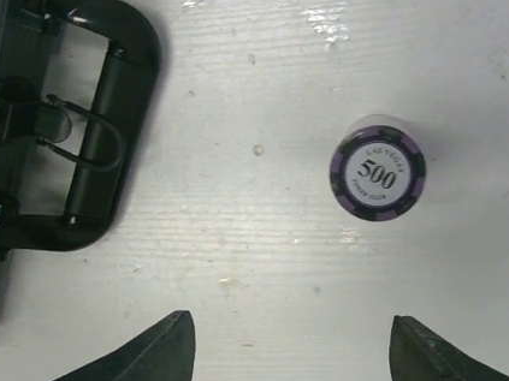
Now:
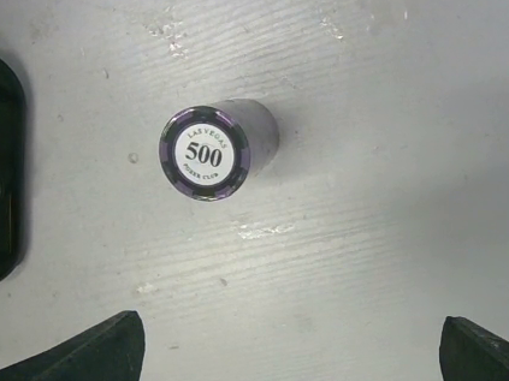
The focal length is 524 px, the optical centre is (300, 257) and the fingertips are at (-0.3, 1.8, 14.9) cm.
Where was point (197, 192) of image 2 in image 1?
[358, 210]
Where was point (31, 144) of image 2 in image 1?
[154, 114]
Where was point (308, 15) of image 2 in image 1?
[477, 48]
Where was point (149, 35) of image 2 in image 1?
[309, 31]
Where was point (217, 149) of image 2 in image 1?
[392, 172]
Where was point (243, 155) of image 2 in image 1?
[416, 183]
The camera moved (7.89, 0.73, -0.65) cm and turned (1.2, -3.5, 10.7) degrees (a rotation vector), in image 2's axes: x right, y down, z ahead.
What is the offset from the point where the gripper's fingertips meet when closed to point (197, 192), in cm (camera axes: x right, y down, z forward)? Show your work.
In image 1: (358, 210)
Lens distortion: small
Corrected for the turn = (358, 210) rotated by (-1.2, 3.5, -10.7) degrees = (382, 208)
Parallax in x = 382 - 197 = 185 px
Pixels from centre = 382 - 300 = 82 px
Depth = (focal length * move right - pixels from centre * move ahead) / parallax = (524 * 7.89 - 82 * (-0.65)) / 185 = (4134.36 - (-53.3)) / 185 = 4187.66 / 185 = 22.6 cm
Right of the camera = (x - centre x) * depth / focal length = (197 - 300) * 22.6 / 524 = -4.4 cm
Down from the camera = (y - centre y) * depth / focal length = (192 - 257) * 22.6 / 524 = -2.8 cm
Offset = (right, down, depth) - fingertips = (-4.4, -2.8, 22.6) - (-0.3, 1.8, 14.9) = (-4.1, -4.6, 7.7) cm
Would the fingertips close on that exact spot? no
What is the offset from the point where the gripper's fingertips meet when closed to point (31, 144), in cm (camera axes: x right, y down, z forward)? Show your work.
In image 1: (154, 114)
Lens distortion: small
Corrected for the turn = (154, 114) rotated by (-1.2, 3.5, -10.7) degrees = (166, 154)
Parallax in x = 166 - 31 = 135 px
Pixels from centre = 166 - 300 = -134 px
Depth = (focal length * move right - pixels from centre * move ahead) / parallax = (524 * 7.89 - (-134) * (-0.65)) / 135 = (4134.36 - 87.1) / 135 = 4047.26 / 135 = 30.0 cm
Right of the camera ~ -15.6 cm
Down from the camera ~ -6.5 cm
Offset = (right, down, depth) - fingertips = (-15.6, -6.5, 30.0) - (-0.3, 1.8, 14.9) = (-15.3, -8.3, 15.1) cm
Would the fingertips close on that exact spot? no
